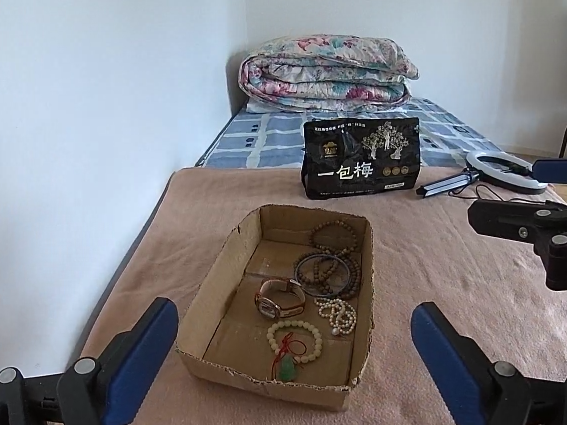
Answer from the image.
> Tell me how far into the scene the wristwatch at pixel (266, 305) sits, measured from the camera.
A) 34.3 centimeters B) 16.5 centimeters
A)
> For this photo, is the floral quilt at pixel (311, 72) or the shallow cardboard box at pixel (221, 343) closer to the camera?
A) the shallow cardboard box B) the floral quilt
A)
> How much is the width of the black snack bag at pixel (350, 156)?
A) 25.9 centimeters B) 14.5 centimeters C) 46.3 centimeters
B)
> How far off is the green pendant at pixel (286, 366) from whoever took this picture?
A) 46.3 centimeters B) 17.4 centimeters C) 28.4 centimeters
C)
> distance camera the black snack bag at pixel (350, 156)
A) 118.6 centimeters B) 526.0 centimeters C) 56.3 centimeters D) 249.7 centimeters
C)
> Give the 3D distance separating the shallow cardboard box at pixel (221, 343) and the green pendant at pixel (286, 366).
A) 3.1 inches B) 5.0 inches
A)
